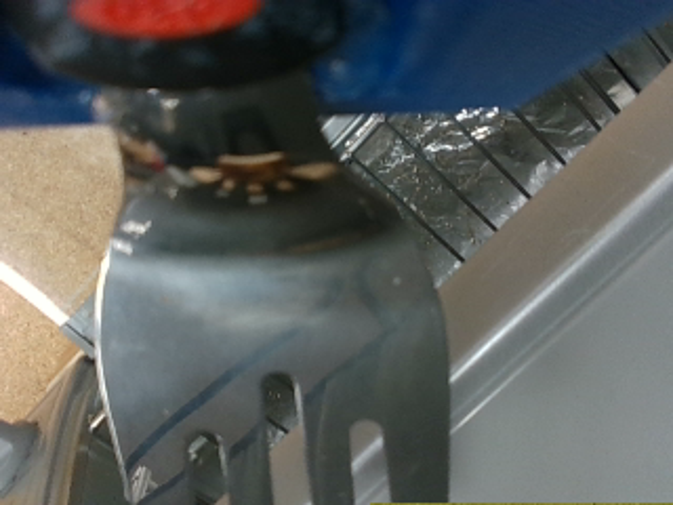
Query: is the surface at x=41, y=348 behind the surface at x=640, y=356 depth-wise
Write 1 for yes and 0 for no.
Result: 1
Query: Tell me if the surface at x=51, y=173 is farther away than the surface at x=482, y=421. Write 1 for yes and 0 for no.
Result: 1
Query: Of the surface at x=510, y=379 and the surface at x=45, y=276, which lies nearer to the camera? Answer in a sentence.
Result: When the surface at x=510, y=379 and the surface at x=45, y=276 are compared by distance to the camera, the closer is the surface at x=510, y=379.
